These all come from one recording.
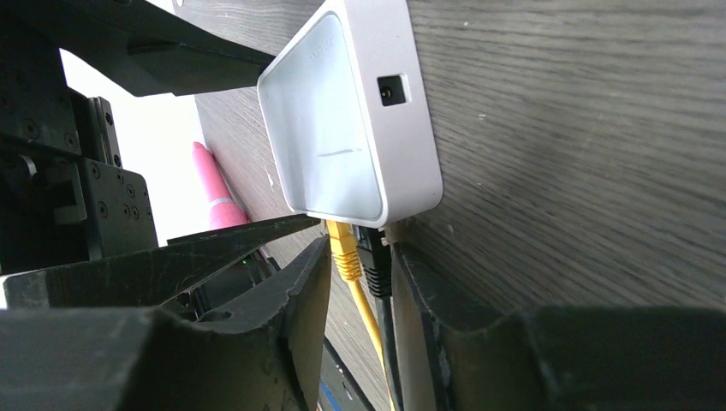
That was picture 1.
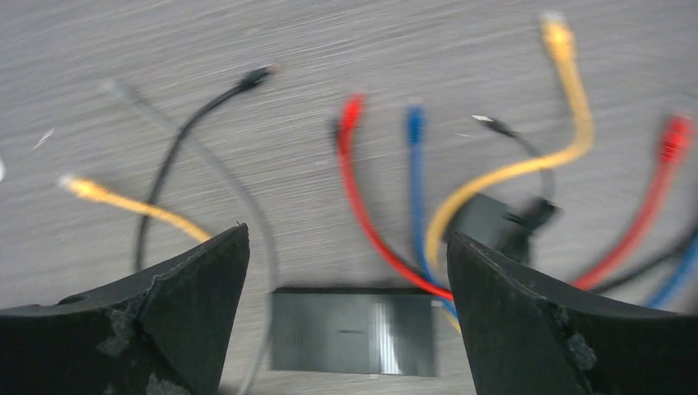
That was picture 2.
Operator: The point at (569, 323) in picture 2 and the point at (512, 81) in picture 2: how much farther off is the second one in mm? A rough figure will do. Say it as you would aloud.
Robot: two hundred fifty-one millimetres
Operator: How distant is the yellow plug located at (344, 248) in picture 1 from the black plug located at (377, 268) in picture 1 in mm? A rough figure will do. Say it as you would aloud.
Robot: twenty-seven millimetres
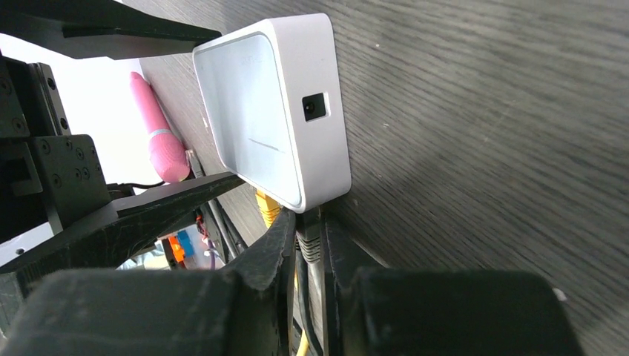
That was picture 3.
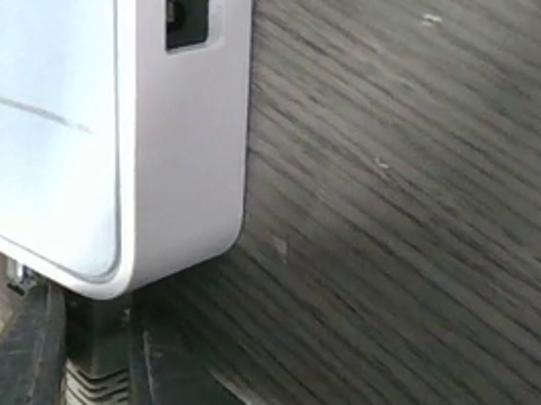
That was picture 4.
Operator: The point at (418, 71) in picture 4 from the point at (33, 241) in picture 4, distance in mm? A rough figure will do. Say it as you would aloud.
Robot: sixty-two millimetres
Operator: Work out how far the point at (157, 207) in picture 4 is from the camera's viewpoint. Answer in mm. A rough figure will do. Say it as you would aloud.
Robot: one hundred sixteen millimetres
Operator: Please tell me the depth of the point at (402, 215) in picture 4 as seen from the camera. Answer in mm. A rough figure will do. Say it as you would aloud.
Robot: one hundred fourteen millimetres
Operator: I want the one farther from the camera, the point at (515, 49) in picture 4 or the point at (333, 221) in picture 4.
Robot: the point at (333, 221) in picture 4
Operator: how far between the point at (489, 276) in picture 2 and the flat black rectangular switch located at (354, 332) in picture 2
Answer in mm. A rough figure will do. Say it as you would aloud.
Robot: two hundred ten millimetres
